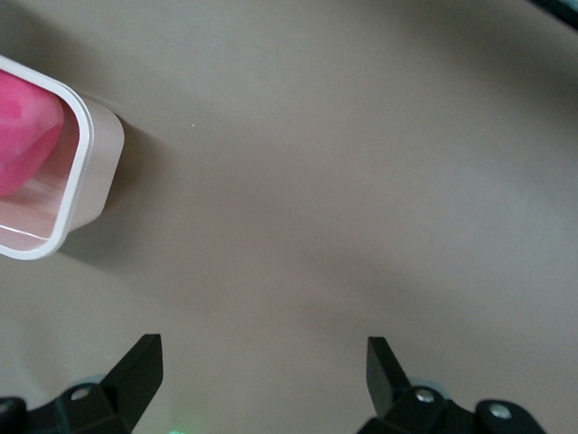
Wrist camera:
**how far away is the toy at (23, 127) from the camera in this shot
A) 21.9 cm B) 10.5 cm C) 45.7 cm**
C) 45.7 cm

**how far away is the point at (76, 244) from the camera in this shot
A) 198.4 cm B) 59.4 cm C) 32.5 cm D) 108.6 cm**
B) 59.4 cm

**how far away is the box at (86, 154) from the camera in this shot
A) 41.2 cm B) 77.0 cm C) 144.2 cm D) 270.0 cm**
A) 41.2 cm

